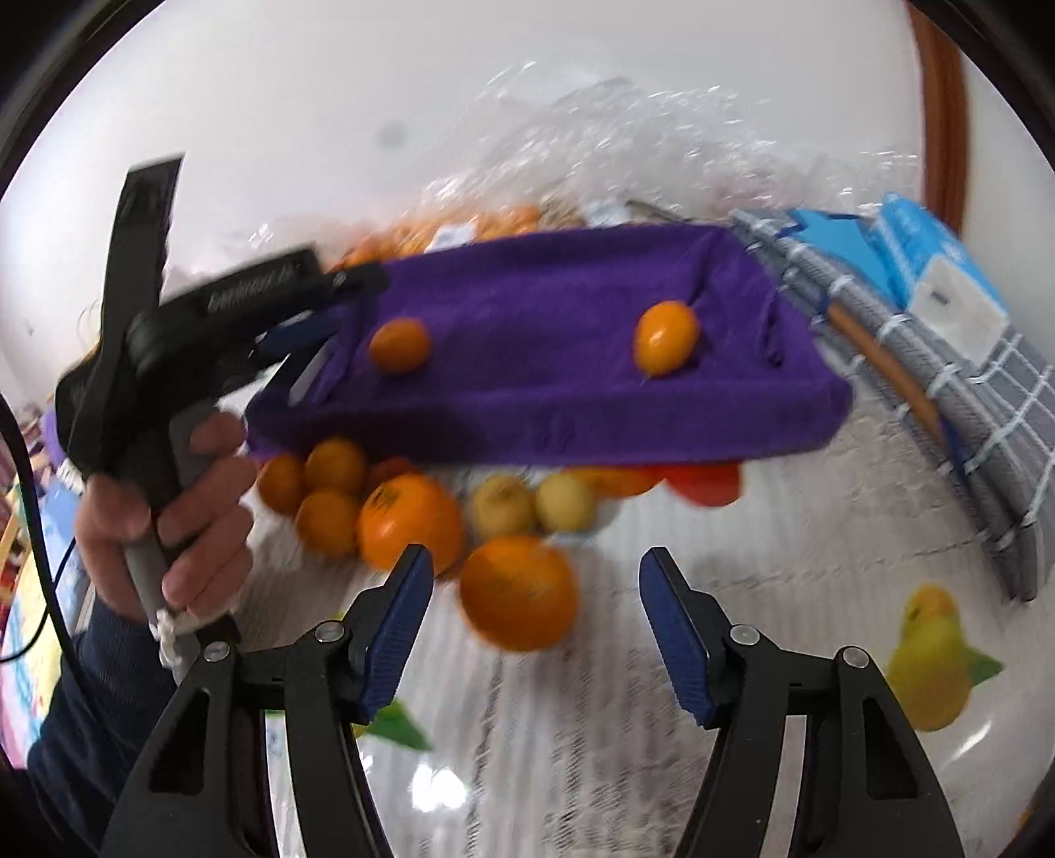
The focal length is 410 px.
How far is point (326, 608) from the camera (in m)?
0.157
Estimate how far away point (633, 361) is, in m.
0.218
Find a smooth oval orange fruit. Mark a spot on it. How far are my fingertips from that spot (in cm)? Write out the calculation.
Where the fingertips would meet: pixel (538, 560), depth ≈ 12.9 cm
Smooth oval orange fruit: pixel (518, 588), depth ≈ 11.6 cm
Forward = object depth - fingertip depth = 11.6 - 12.9 = -1.3 cm
Right of the fingertips ≈ -0.6 cm
Down from the fingertips ≈ 0.5 cm
Total distance = √(forward² + right² + down²) = √((-1.3)² + (-0.6)² + 0.5²) = 1.5 cm
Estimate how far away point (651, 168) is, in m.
0.335
